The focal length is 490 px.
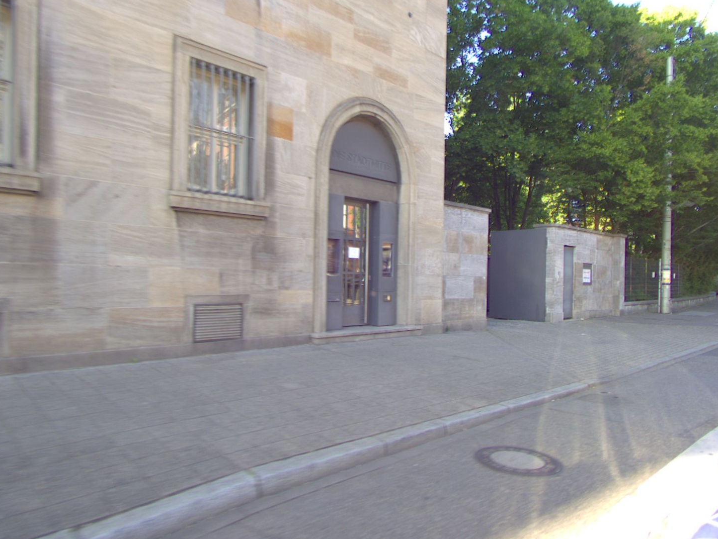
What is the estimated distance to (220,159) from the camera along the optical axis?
7920 mm

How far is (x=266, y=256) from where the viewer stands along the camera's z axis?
26.8ft

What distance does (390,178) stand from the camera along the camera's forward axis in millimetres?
10673

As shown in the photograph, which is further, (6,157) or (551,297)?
(551,297)

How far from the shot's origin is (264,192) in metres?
8.10

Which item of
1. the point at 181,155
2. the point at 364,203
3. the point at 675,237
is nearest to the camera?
the point at 181,155

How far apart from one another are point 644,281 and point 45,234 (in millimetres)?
24590

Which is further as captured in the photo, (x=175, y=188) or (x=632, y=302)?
(x=632, y=302)

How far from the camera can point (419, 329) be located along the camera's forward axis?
10.8 meters

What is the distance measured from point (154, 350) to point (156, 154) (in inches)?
105

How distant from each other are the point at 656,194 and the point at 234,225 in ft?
60.0

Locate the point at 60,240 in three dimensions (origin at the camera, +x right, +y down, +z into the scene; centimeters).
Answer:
(-376, -35, 596)

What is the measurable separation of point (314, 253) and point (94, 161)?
154 inches

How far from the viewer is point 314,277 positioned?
8.91m

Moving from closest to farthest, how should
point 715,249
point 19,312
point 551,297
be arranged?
1. point 19,312
2. point 551,297
3. point 715,249

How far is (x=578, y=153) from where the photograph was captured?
1847cm

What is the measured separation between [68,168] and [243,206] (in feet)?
8.33

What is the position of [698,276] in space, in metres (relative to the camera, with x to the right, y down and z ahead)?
(23.66, 0.49, 36.28)

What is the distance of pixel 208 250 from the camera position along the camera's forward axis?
24.3 feet

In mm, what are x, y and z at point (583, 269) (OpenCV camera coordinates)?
(7897, -5, 18049)

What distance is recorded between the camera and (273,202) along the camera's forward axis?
825 cm

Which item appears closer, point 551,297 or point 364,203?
point 364,203

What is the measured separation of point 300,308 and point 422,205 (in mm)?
3972
